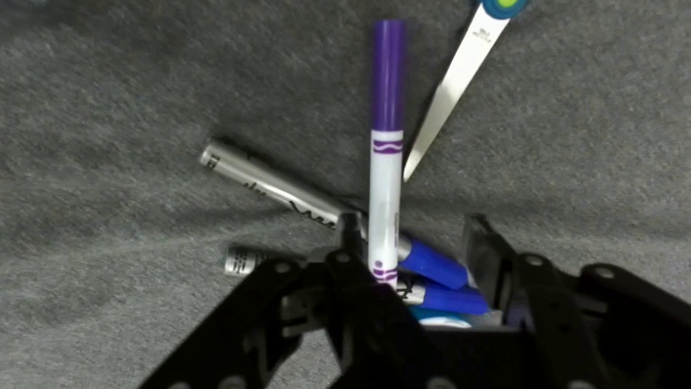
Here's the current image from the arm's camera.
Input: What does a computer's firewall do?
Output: Blocks unwanted network traffic
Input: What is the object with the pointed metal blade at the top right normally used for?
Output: Cutting things
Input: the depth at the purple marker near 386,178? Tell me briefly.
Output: The depth of the purple marker near 386,178 is 18.5 centimetres.
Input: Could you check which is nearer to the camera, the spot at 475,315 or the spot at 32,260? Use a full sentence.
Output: Comparing the spot at 475,315 and the spot at 32,260, the smaller distance from the camera belongs to the spot at 32,260.
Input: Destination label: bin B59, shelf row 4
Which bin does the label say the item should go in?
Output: The label says it should go in bin B59.
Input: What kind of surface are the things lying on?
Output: Grey fabric
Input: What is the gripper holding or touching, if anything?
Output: It doesn't clearly have hold of anything, though its black fingers are open around the markers.
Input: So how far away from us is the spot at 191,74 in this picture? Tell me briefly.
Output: The depth of the spot at 191,74 is 16.6 centimetres.
